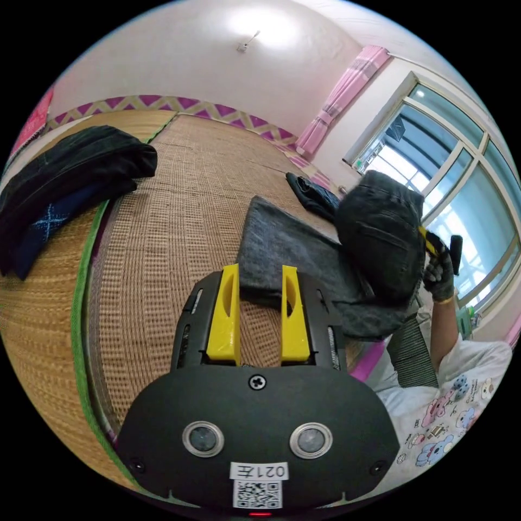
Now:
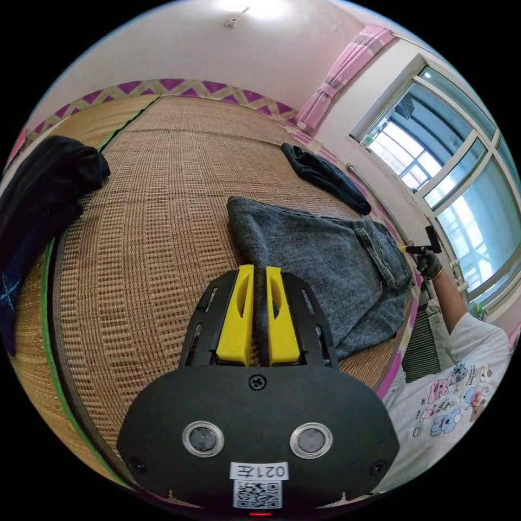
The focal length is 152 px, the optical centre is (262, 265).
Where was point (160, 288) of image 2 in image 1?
[195, 243]
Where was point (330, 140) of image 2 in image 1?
[325, 165]
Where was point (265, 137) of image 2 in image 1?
[266, 160]
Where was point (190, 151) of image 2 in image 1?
[210, 166]
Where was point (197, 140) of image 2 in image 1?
[215, 159]
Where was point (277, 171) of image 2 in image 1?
[275, 187]
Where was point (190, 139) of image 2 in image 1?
[209, 157]
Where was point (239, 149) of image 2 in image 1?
[246, 169]
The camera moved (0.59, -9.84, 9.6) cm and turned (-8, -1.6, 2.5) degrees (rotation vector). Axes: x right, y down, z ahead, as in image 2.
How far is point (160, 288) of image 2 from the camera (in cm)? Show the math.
Match in image 1: (195, 243)
Lens distortion: too large to triangulate
Depth by eye ≈ 15.8 cm
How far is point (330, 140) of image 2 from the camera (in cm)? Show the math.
Match in image 1: (325, 165)
Lens distortion: too large to triangulate
Depth by eye ≈ 127.8 cm
